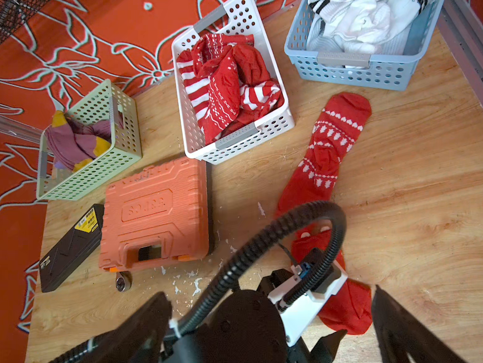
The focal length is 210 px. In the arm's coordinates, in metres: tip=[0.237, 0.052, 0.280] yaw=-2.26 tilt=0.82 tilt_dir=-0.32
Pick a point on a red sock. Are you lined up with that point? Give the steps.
Red sock: pixel (345, 313)
Where the gripper would land if lowered vertically: (332, 264)
Gap right in the picture ≈ 0.014 m
Gap up in the picture ≈ -0.062 m
Picture right, in the arm's axes = (cos(yaw), sin(yaw)) = (cos(-2.26), sin(-2.26)) = (-0.636, -0.772)
Picture up, in the arm's axes = (-sin(yaw), cos(yaw)) = (0.772, -0.636)
Move = gap right · picture right + gap up · picture up = 0.014 · (-0.636, -0.772) + (-0.062) · (0.772, -0.636) = (-0.057, 0.029) m
New position = tip + move = (0.237, 0.052) + (-0.057, 0.029) = (0.180, 0.081) m
Distance to move = √((-0.057)² + 0.029²) = 0.064 m
Lined up (within 0.02 m)? 0.064 ≥ 0.02, so no
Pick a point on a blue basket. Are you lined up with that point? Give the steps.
Blue basket: pixel (388, 71)
Where the gripper would land if lowered vertically: (332, 264)
Gap right in the picture ≈ 0.108 m
Gap up in the picture ≈ 0.267 m
Picture right, in the arm's axes = (cos(yaw), sin(yaw)) = (cos(-2.26), sin(-2.26)) = (-0.636, -0.772)
Picture up, in the arm's axes = (-sin(yaw), cos(yaw)) = (0.772, -0.636)
Move = gap right · picture right + gap up · picture up = 0.108 · (-0.636, -0.772) + 0.267 · (0.772, -0.636) = (0.137, -0.253) m
New position = tip + move = (0.237, 0.052) + (0.137, -0.253) = (0.374, -0.201) m
Distance to move = √(0.137² + (-0.253)²) = 0.288 m
Lined up (within 0.02 m)? 0.288 ≥ 0.02, so no
